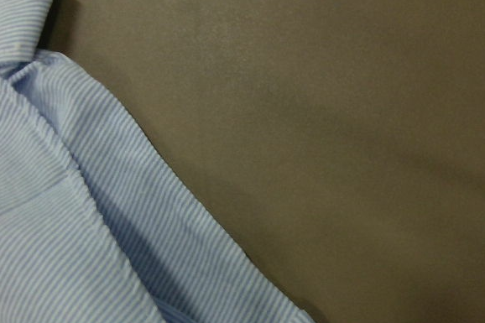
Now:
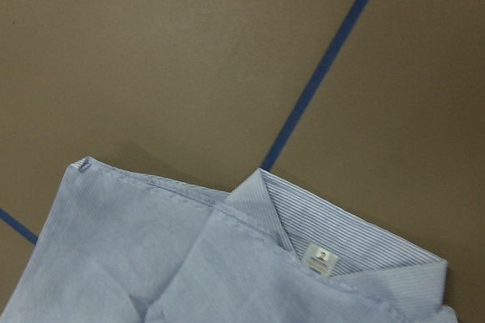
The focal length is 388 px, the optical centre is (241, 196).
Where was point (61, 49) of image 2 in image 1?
out of view
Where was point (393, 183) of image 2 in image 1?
out of view
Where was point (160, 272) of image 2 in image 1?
out of view
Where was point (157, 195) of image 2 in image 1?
out of view
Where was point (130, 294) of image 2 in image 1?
out of view
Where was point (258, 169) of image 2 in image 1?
out of view
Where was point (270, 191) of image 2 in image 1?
out of view
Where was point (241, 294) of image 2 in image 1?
out of view
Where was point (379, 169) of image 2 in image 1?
out of view
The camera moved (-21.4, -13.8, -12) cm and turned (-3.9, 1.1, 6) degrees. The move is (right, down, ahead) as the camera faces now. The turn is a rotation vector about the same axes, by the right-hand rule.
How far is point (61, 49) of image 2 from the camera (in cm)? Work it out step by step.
Same point in image 1: out of view, so can't triangulate
Estimated depth ≈ 40.0 cm
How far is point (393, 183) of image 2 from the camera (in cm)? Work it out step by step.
Same point in image 1: out of view, so can't triangulate
Estimated depth ≈ 31.1 cm
